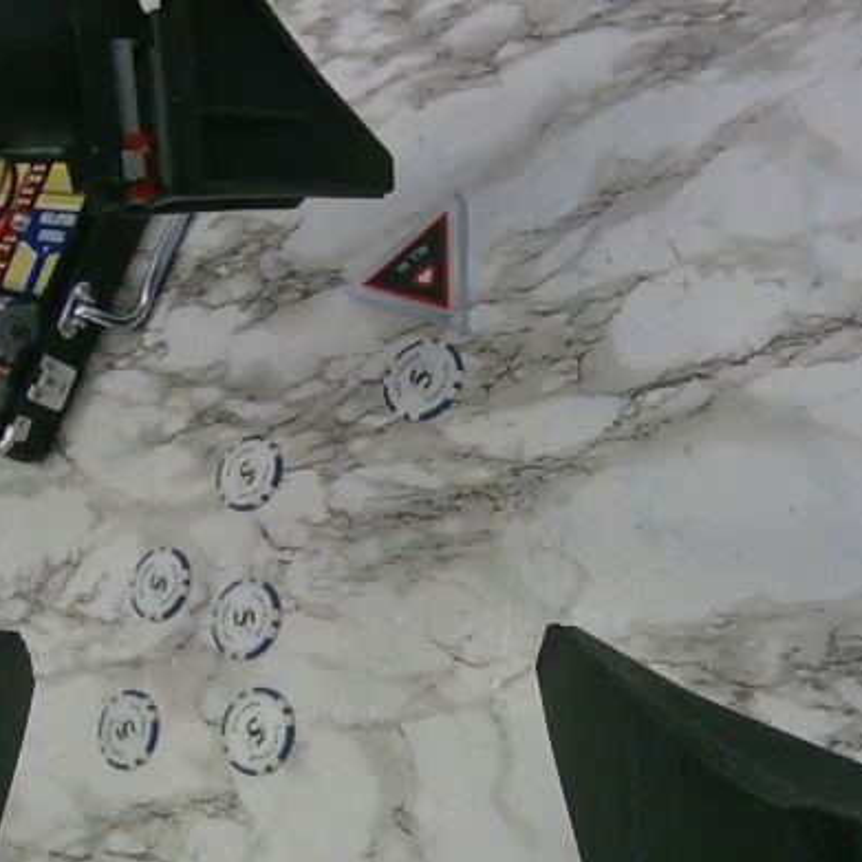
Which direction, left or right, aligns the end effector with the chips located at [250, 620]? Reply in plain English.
Pretty sure it's left.
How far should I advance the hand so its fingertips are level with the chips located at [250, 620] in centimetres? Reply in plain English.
Close to 15.6 cm.
